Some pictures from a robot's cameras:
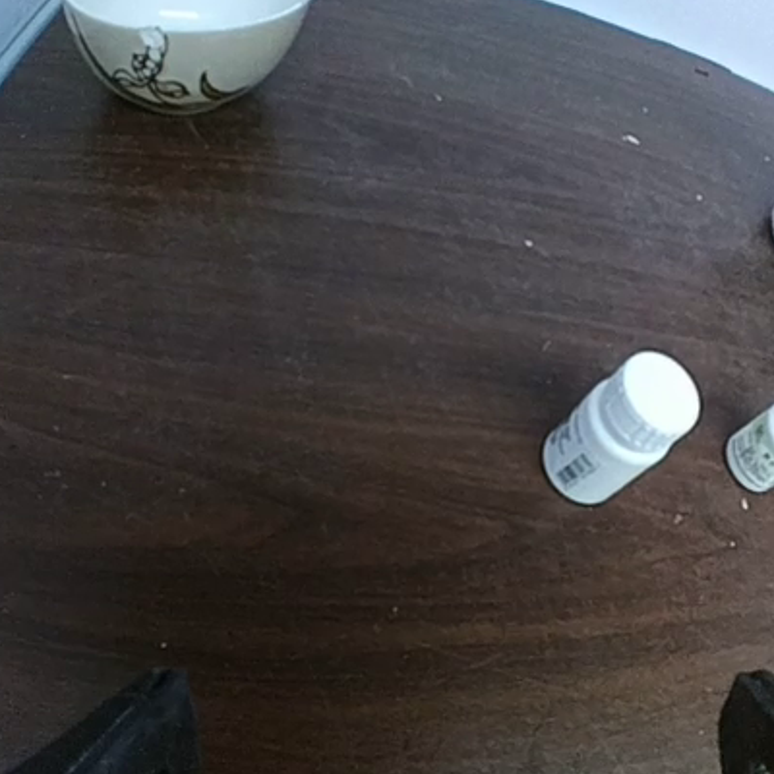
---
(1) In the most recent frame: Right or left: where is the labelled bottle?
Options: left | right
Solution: right
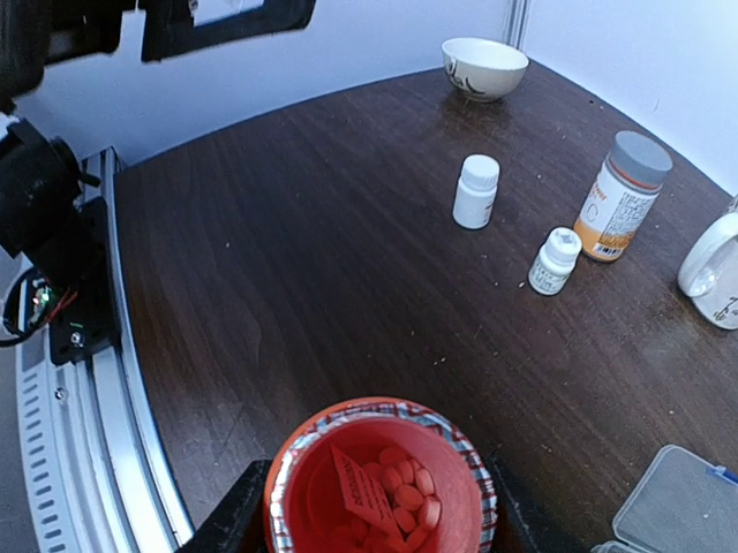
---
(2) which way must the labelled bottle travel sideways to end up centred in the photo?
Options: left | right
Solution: left
